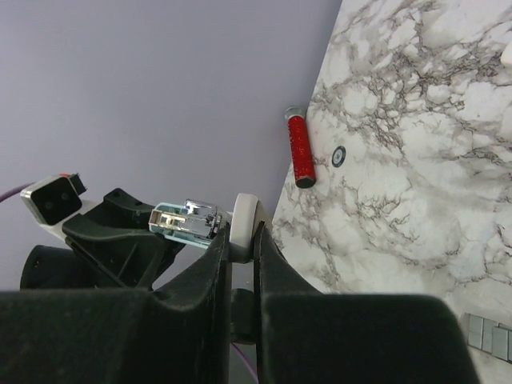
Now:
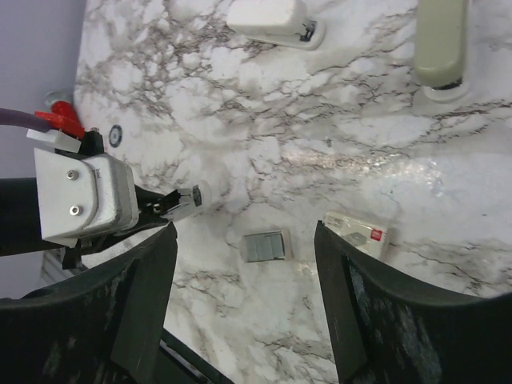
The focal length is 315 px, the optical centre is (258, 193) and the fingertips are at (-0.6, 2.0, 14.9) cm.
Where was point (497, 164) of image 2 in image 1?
out of view
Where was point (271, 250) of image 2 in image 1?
[506, 348]
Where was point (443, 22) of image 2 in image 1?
out of view
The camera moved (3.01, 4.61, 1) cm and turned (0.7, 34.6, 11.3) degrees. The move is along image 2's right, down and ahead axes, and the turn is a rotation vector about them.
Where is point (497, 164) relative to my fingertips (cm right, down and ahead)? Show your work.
Match in image 1: out of view, so can't triangulate
Depth by eye ≈ 21.2 cm
Right of the camera ≈ 16.3 cm
Down from the camera ≈ -2.0 cm
From the fingertips = (right, down, depth) - fingertips = (16.3, -2.0, 21.2) - (-0.6, 2.0, 14.9) = (16.9, -4.0, 6.3) cm
Between the fingers? no
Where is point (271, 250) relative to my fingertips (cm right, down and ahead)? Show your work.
Match in image 1: (506, 348)
Lens distortion: small
With the camera's turn undone = (506, 348) rotated by (-0.7, -34.6, -11.3) degrees = (298, 293)
Parallax in y = 293 - 250 = 43 px
Pixels from centre = 293 - 193 = 100 px
Depth = (focal length · move down - pixels from centre · move ahead) / parallax = (315 · 4.61 - 100 · 1) / 43 = (1452.15 - 100) / 43 = 1352.15 / 43 = 31.4 cm
Right of the camera = (x - centre x) · depth / focal length = (271 - 258) · 31.4 / 315 = 1.3 cm
Down from the camera = (y - centre y) · depth / focal length = (250 - 193) · 31.4 / 315 = 5.7 cm
From the fingertips = (right, down, depth) - fingertips = (1.3, 5.7, 31.4) - (-0.6, 2.0, 14.9) = (1.9, 3.7, 16.5) cm
Between the fingers? no
